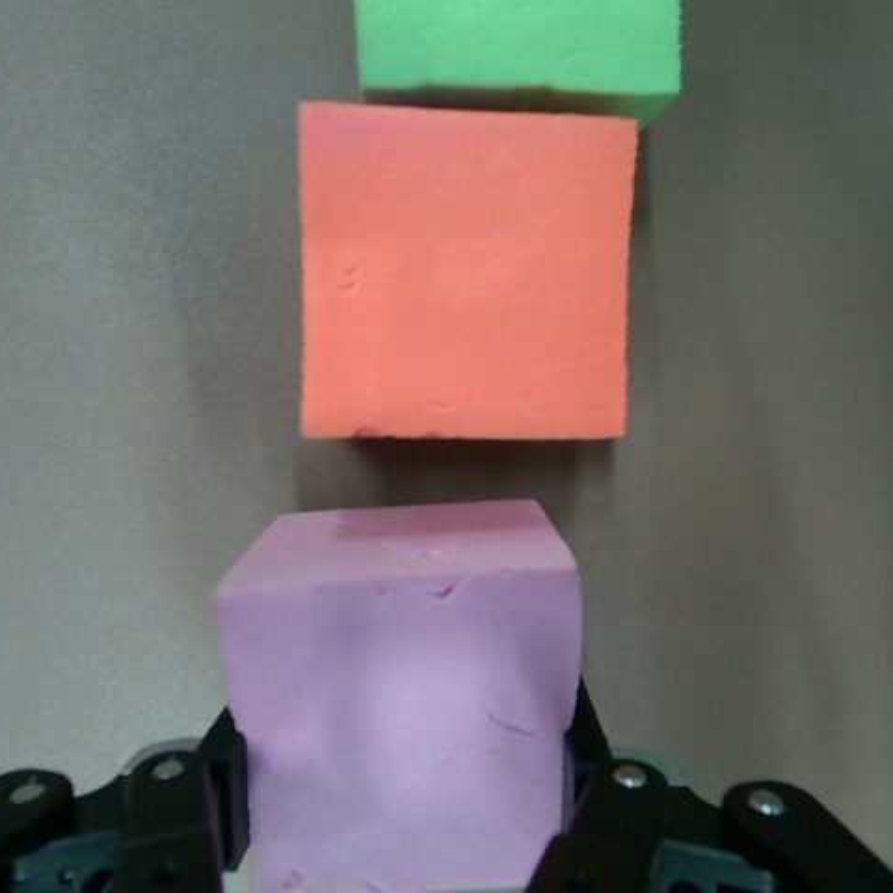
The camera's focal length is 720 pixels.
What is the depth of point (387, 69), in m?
0.125
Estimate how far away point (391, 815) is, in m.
0.125
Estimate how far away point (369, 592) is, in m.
0.119
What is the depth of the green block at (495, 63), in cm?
13.2
